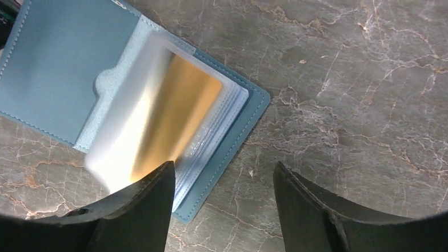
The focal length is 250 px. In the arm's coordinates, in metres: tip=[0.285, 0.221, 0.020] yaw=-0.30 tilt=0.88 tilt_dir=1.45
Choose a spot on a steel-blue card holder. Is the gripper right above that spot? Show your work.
Steel-blue card holder: at (43, 94)
Where the gripper would land: (228, 163)
Offset right in the picture: about -0.124 m
Offset up in the picture: about 0.046 m
Picture right, in the arm's axes = (cos(yaw), sin(yaw)) = (cos(-0.30), sin(-0.30)) = (0.955, -0.296)
Picture up, in the arm's axes = (-sin(yaw), cos(yaw)) = (0.296, 0.955)
Move = offset right * picture right + offset up * picture up = -0.124 * (0.955, -0.296) + 0.046 * (0.296, 0.955) = (-0.105, 0.081) m
Goal = tip + move = (0.285, 0.221) + (-0.105, 0.081) = (0.180, 0.302) m
Distance to move = sqrt((-0.105)^2 + 0.081^2) = 0.133 m
Lined up (within 0.02 m)? 0.133 >= 0.02, so no
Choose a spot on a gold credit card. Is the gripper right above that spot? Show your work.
Gold credit card: at (168, 92)
Where the gripper would land: (228, 163)
Offset right in the picture: about -0.036 m
Offset up in the picture: about 0.045 m
Picture right, in the arm's axes = (cos(yaw), sin(yaw)) = (cos(-0.30), sin(-0.30)) = (0.955, -0.296)
Picture up, in the arm's axes = (-sin(yaw), cos(yaw)) = (0.296, 0.955)
Move = offset right * picture right + offset up * picture up = -0.036 * (0.955, -0.296) + 0.045 * (0.296, 0.955) = (-0.021, 0.054) m
Goal = tip + move = (0.285, 0.221) + (-0.021, 0.054) = (0.264, 0.275) m
Distance to move = sqrt((-0.021)^2 + 0.054^2) = 0.058 m
Lined up (within 0.02 m)? 0.058 >= 0.02, so no
